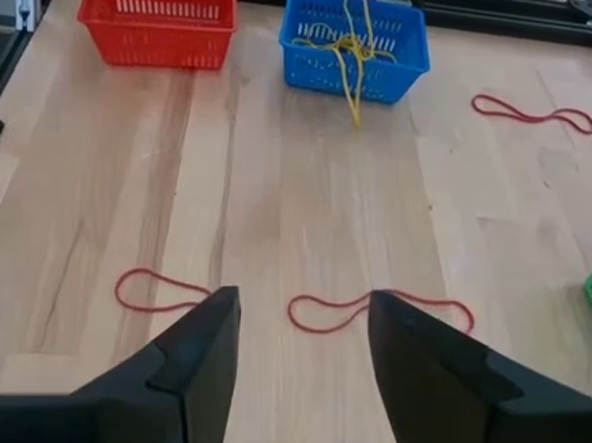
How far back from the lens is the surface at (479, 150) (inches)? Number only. 19
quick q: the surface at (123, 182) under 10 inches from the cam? no
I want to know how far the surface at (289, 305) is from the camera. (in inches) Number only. 14
